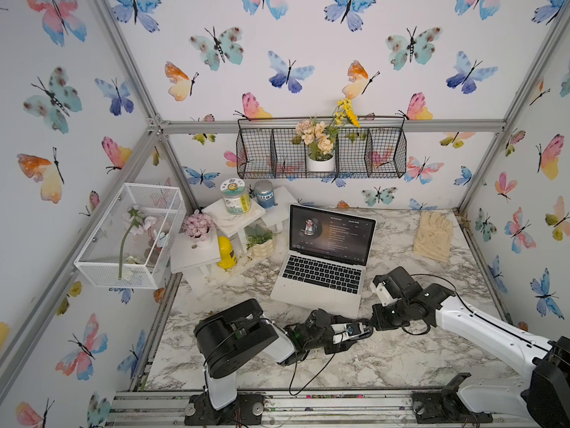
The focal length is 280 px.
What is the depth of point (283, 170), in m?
1.126
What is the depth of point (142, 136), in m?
0.906
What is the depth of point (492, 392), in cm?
55.1
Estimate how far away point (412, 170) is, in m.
1.120
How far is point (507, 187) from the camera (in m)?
0.985
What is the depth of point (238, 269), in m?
1.028
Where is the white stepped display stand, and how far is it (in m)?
(249, 228), 1.010 m
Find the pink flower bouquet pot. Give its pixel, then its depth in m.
(198, 225), 0.828 m
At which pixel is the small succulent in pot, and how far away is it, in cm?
(261, 244), 99.0 cm
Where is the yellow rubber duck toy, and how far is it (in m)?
(226, 261), 0.982 m
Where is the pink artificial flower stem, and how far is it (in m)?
(137, 222), 0.763 m
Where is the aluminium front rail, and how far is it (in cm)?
(307, 409), 76.1 cm
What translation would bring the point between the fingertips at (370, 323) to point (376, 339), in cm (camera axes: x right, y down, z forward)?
3.0, 6.9, 5.2
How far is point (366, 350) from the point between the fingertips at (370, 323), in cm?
9.8
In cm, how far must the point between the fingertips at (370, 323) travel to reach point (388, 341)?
11.0
